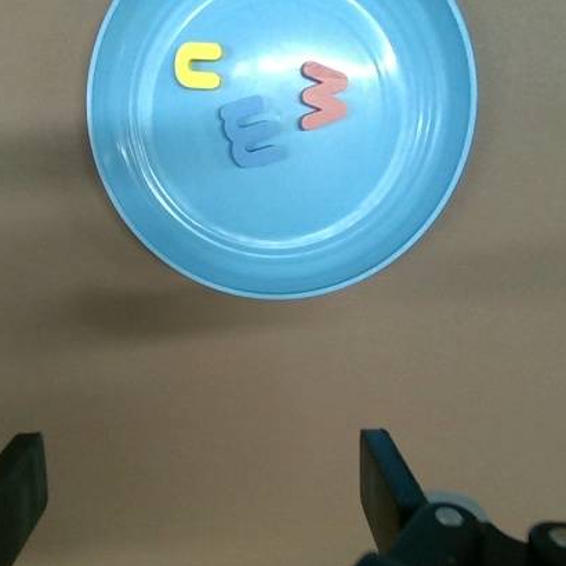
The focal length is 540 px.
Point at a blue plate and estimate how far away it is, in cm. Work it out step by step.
Pixel: (261, 206)
Edges: (87, 104), (475, 104)
Size in the image = 475 - 87 = 388 px
True size: about 19.6 cm
Depth = focal length * true size / size in the image = 540 * 19.6 / 388 = 27.3 cm
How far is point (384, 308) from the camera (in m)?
0.325
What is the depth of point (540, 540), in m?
0.095
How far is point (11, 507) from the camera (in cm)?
12.6
